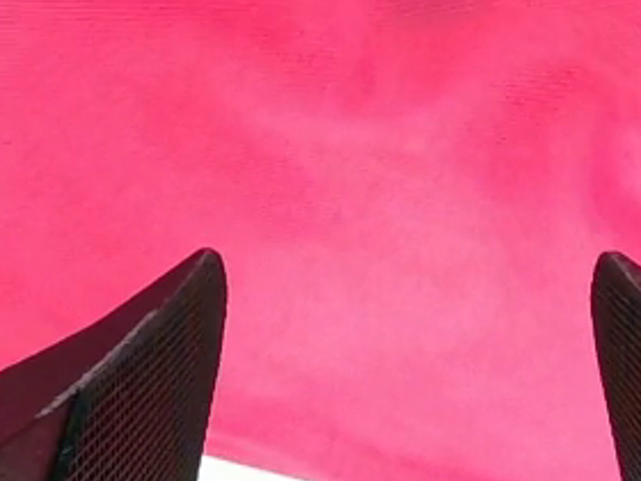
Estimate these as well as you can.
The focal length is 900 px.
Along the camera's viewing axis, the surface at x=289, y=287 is 0.245 metres out.
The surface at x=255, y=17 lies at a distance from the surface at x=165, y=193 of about 0.054 metres.
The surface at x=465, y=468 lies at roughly 0.271 metres from the camera.
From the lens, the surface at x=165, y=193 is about 0.234 metres away.
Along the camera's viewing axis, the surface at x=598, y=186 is 0.217 metres out.
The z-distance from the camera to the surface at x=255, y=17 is 0.205 metres.
